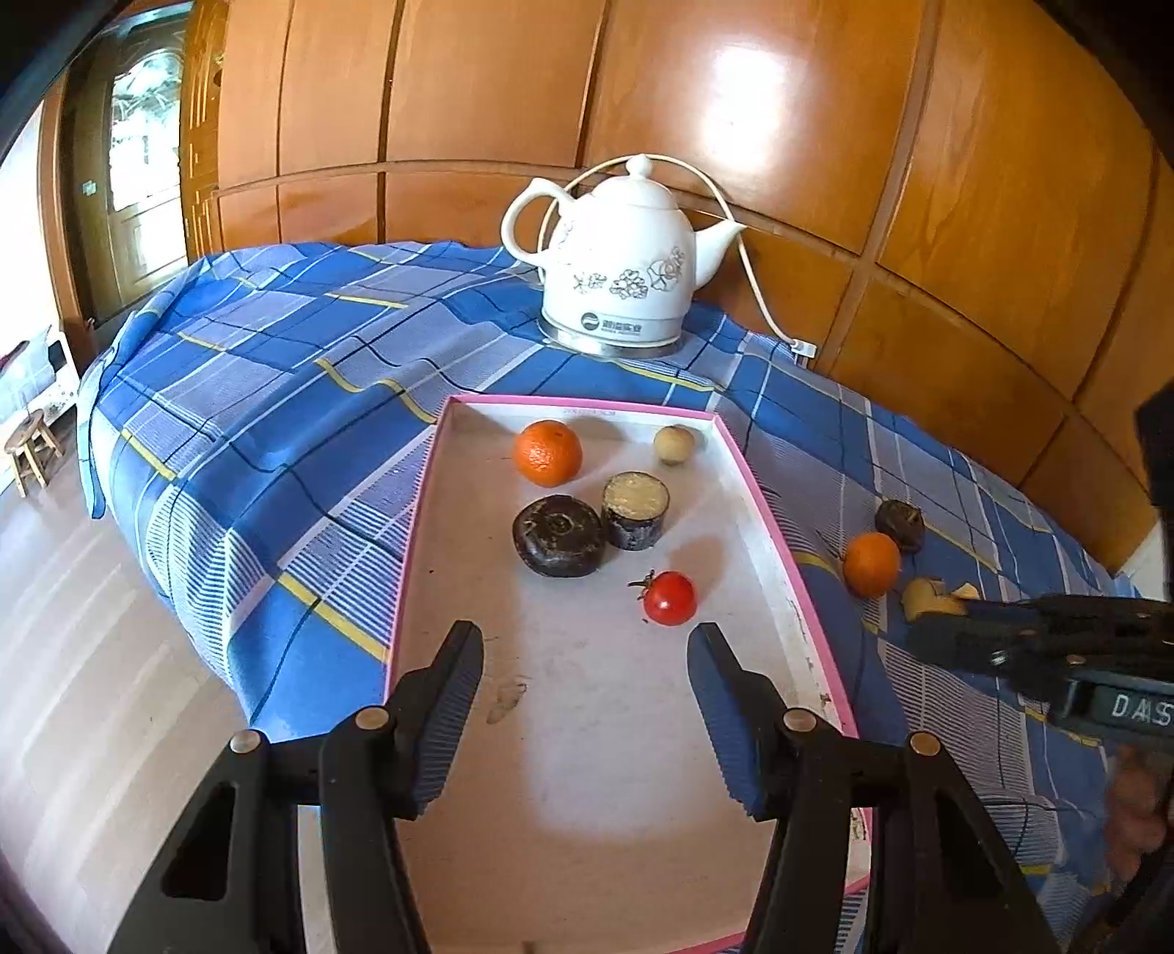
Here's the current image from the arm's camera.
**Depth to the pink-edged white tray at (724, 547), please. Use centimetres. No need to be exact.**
26 cm

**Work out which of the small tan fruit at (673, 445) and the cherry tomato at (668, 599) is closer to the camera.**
the cherry tomato

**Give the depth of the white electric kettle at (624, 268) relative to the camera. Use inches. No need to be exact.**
14 in

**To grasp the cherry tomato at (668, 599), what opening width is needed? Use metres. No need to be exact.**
0.03 m

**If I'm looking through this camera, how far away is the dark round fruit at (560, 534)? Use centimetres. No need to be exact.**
22 cm

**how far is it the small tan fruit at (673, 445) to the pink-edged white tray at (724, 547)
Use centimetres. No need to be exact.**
8 cm

